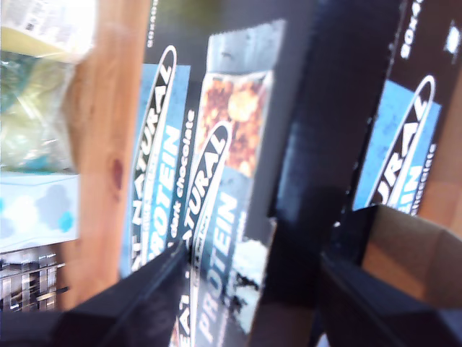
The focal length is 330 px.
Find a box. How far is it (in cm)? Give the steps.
Location: (39, 202)
Edge pixels: (39, 173), (39, 245)
Size in pixels = 245 − 173 = 72 px
Real size ≈ 10.0 cm
Depth = focal length × real size ÷ size in pixels = 330 × 10.0 ÷ 72 = 45.8 cm
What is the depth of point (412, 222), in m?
0.117
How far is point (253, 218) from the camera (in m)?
0.101
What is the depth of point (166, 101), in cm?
15.4
